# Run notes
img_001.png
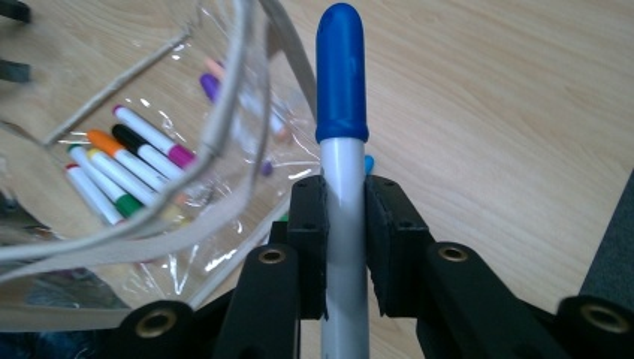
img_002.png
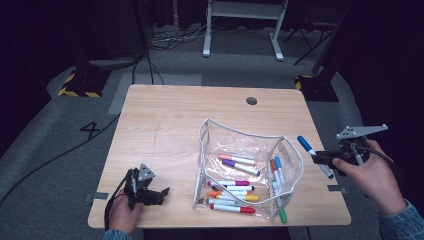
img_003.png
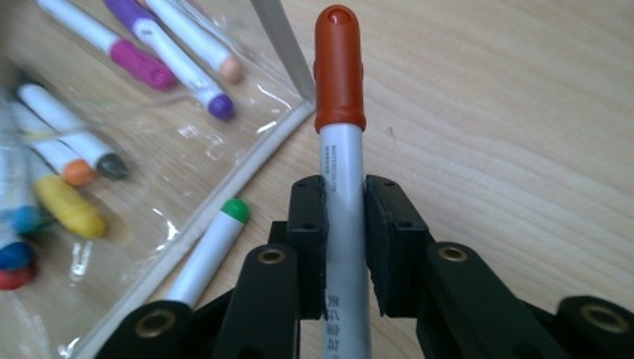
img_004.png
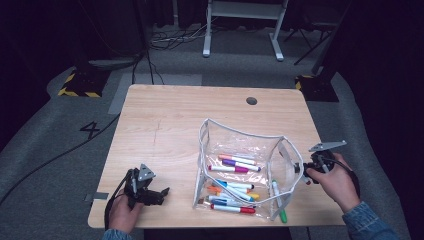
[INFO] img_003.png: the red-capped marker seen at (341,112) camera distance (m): 0.11
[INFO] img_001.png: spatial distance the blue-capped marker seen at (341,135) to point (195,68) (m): 0.31
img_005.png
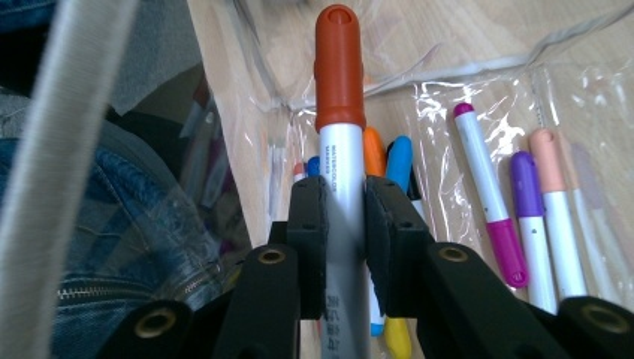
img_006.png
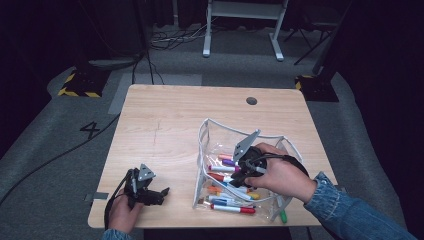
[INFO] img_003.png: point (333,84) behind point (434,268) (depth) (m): 0.05
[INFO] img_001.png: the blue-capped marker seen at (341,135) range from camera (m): 0.11
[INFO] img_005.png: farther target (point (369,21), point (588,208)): point (369,21)
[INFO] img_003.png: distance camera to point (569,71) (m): 0.18
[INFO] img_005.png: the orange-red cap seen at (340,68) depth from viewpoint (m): 0.12
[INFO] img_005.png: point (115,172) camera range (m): 0.33
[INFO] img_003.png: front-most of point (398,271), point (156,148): point (398,271)
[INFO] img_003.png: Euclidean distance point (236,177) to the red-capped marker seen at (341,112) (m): 0.09
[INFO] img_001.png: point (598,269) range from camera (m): 0.86
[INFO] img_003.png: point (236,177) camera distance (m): 0.18
